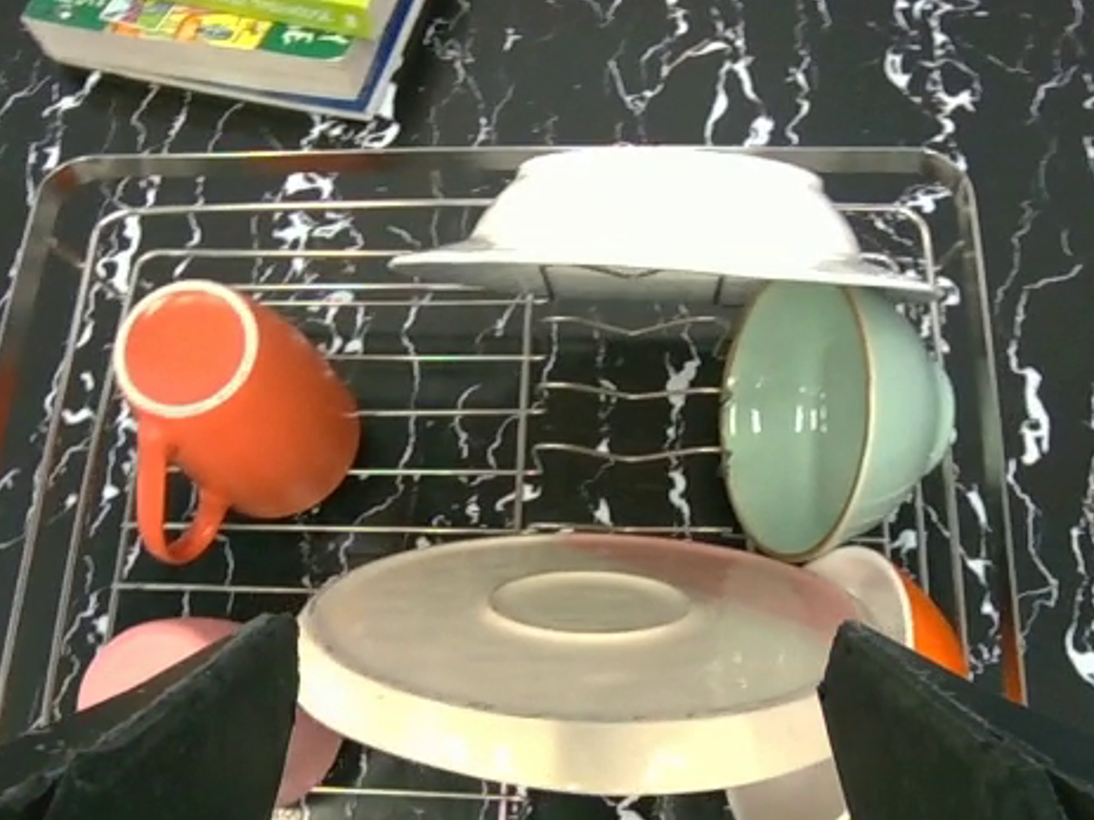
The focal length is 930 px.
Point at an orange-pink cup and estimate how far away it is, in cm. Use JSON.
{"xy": [239, 405], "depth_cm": 35.4}
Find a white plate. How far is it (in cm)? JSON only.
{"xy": [577, 660], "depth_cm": 27.5}
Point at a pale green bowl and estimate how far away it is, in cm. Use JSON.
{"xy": [839, 417], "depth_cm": 38.3}
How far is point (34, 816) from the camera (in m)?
0.08
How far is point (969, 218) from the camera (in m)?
0.47
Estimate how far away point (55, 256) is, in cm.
52.5
